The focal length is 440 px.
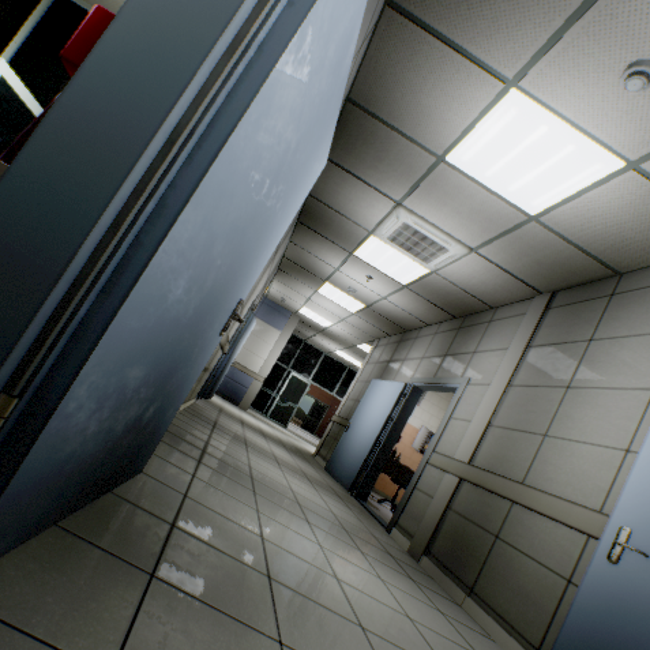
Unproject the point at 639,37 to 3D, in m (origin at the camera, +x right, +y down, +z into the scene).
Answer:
(1.63, -1.50, 2.51)

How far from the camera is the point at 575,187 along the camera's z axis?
362cm

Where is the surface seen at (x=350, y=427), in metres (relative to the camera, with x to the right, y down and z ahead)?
(0.47, 1.97, 8.33)

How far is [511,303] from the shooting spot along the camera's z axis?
587 cm

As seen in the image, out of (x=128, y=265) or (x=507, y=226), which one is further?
(x=507, y=226)

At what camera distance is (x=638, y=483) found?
2.71 m

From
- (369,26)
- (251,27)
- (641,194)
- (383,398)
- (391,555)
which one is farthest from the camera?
(383,398)

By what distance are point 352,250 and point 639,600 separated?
5322mm

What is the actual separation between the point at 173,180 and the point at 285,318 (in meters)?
12.3

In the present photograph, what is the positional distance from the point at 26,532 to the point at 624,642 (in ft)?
9.31

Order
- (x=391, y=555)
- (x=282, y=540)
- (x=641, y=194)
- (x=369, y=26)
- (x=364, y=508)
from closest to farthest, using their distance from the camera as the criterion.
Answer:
(x=282, y=540), (x=369, y=26), (x=641, y=194), (x=391, y=555), (x=364, y=508)

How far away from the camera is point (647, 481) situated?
267cm

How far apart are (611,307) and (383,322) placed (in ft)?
17.8

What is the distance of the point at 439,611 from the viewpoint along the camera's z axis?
307 centimetres

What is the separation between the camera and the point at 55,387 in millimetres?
892

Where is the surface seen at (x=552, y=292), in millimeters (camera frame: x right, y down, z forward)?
(2516, -350, 5128)

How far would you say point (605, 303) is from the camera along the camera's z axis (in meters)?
4.28

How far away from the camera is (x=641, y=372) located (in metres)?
3.46

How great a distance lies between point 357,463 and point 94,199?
22.7ft

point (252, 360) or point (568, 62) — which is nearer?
point (568, 62)

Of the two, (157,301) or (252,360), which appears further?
(252,360)

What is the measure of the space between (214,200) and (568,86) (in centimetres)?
277

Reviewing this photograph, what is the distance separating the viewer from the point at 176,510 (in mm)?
2060
